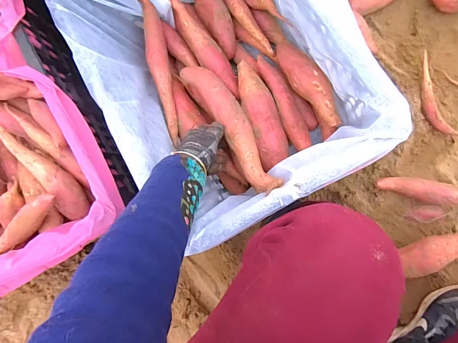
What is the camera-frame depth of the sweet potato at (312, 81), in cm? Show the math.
Edge pixels: (280, 41), (340, 126)
Physical size parallel to the image plane ≈ 19.6 cm
Apparent size = √((340 − 280)² + (126 − 41)²) = 104 px
Focal length ≈ 310 px
Distance = focal length × physical size ÷ apparent size = 310 × 19.6 ÷ 104 = 58.4 cm
